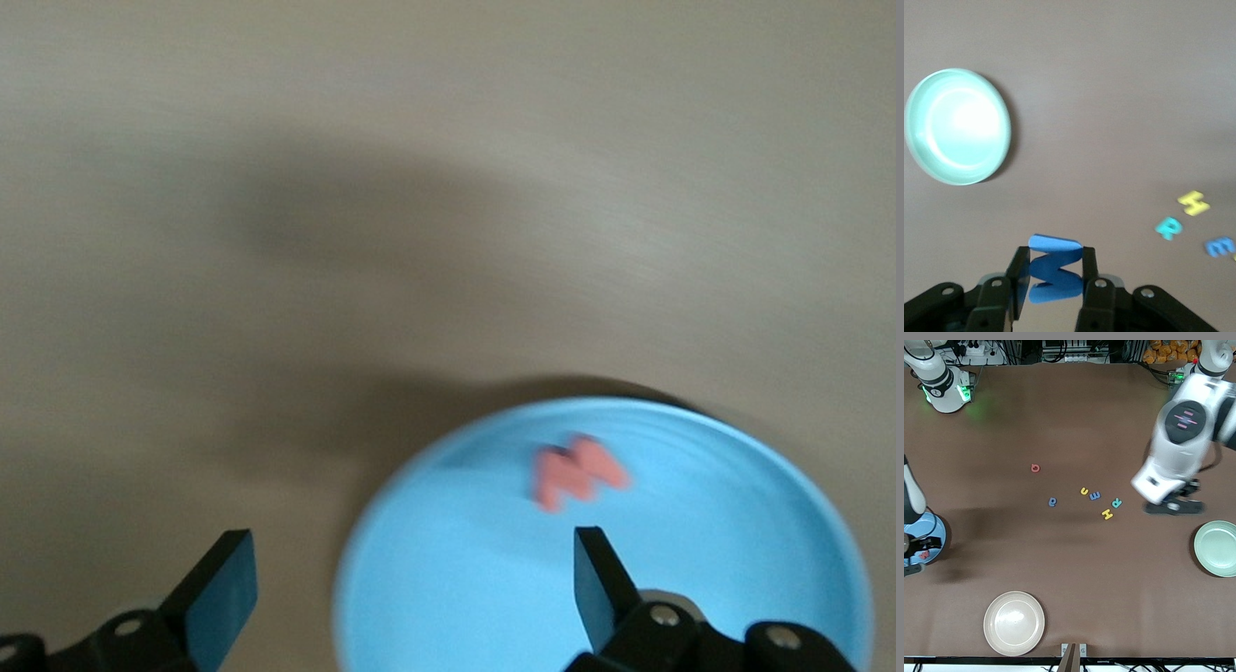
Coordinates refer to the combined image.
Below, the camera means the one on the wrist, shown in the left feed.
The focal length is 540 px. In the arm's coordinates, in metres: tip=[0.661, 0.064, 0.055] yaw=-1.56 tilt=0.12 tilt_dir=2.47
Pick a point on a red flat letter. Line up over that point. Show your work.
Red flat letter: pixel (577, 472)
Spot straight below the gripper: (429, 475)
Error right in the image ~ 0.057 m
Error up in the image ~ -0.004 m
Image right, in the arm's axes = (cos(yaw), sin(yaw)) = (cos(-1.56), sin(-1.56)) = (0.011, -1.000)
Image up, in the arm's axes = (-sin(yaw), cos(yaw)) = (1.000, 0.011)
Move = error right * image right + error up * image up = 0.057 * (0.011, -1.000) + (-0.004) * (1.000, 0.011) = (-0.003, -0.057) m
New position = tip + move = (0.661, 0.064) + (-0.003, -0.057) = (0.658, 0.007) m
Length of the move = sqrt((-0.003)**2 + (-0.057)**2) = 0.057 m
Lined up before moving (within 0.02 m)? 0.057 >= 0.02, so no
